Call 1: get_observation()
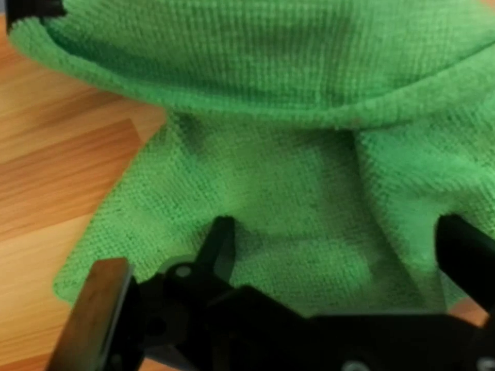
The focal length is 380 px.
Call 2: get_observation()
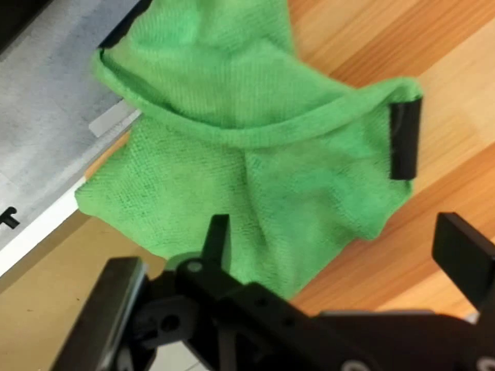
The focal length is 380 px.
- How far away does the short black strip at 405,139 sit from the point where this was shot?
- 0.20 metres
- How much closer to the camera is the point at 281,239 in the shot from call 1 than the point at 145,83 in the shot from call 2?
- 0.04 metres
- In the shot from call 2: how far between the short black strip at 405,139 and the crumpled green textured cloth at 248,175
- 0.09 metres
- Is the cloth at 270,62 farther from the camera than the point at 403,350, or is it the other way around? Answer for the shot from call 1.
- The cloth at 270,62
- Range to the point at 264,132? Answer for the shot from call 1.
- 0.14 metres
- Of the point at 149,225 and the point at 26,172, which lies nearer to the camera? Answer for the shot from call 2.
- The point at 149,225
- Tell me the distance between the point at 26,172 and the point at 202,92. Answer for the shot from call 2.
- 0.81 metres
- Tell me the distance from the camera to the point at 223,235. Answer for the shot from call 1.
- 0.14 metres
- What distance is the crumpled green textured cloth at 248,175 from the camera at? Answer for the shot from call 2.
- 0.21 metres
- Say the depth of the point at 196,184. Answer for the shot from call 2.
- 0.21 metres
